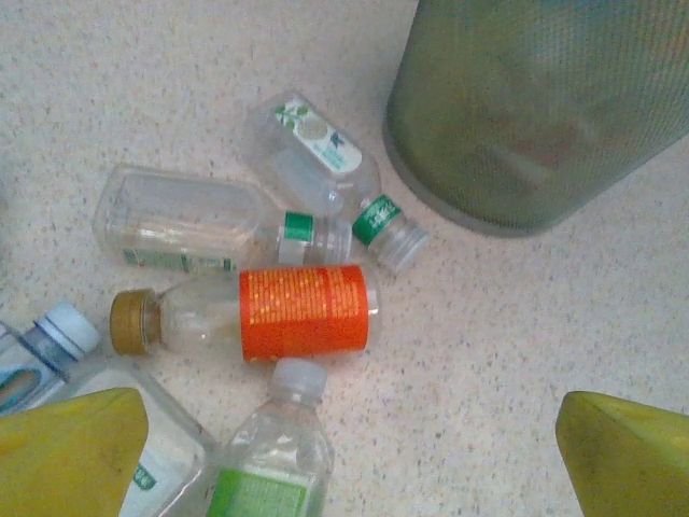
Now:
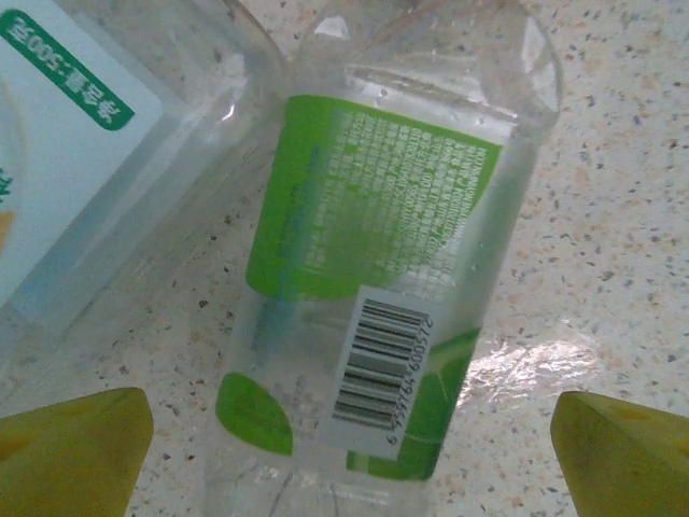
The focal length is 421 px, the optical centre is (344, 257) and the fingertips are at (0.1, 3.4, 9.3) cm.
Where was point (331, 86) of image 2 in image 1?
[239, 466]
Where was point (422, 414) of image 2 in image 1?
out of view
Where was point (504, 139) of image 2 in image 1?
[308, 484]
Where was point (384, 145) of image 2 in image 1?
[260, 491]
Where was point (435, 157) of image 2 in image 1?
[280, 494]
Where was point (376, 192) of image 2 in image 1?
[256, 511]
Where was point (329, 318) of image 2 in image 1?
out of view
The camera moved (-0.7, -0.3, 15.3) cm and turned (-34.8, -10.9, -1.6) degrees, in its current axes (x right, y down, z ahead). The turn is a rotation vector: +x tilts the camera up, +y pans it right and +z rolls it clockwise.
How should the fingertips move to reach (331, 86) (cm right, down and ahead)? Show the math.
Same point in image 1: (239, 466)
Lens distortion: small
Without the rotation = (239, 466) rotated by (34.8, 10.9, 1.6) degrees = (327, 191)
Shift in y = 191 - 86 = 105 px
Pixels from centre = 191 - 257 = -66 px
Depth = (focal length × move down - pixels from centre × move ahead) / shift = (421 × (-0.3) - (-66) × 15.3) / 105 = (-126.3 - (-1009.8)) / 105 = 883.5 / 105 = 8.4 cm
Right of the camera = (x - centre x) × depth / focal length = (331 - 344) × 8.4 / 421 = -0.3 cm
Down from the camera = (y - centre y) × depth / focal length = (86 - 257) × 8.4 / 421 = -3.4 cm
From the fingertips = (right, down, depth) - fingertips = (-0.3, -3.4, 8.4) - (0.1, 3.4, 9.3) = (-0.4, -6.8, -0.9) cm
Between the fingers? no
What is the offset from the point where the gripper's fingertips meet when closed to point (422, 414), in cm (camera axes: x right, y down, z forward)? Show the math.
Same point in image 1: out of view, so can't triangulate
Estimated depth ≈ 8.6 cm
Right of the camera = (x - centre x) × depth / focal length = (422 - 344) × 8.6 / 421 = 1.6 cm
Down from the camera = (y - centre y) × depth / focal length = (414 - 257) × 8.6 / 421 = 3.2 cm
From the fingertips = (right, down, depth) - fingertips = (1.6, 3.2, 8.6) - (0.1, 3.4, 9.3) = (1.5, -0.2, -0.7) cm
Between the fingers? yes
